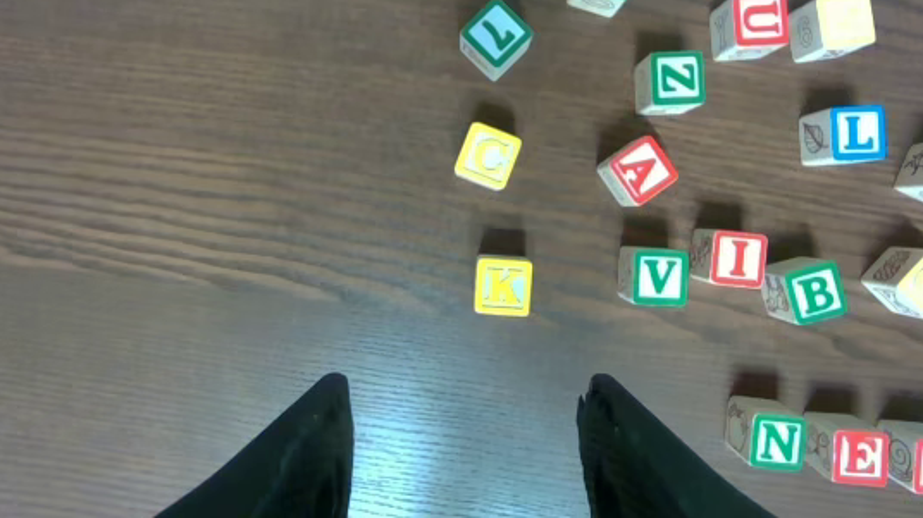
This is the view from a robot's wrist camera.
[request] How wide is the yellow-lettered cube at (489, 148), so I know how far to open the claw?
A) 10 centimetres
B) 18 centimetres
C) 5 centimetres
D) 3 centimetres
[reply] D
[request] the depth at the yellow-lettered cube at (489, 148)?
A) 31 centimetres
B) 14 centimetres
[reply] A
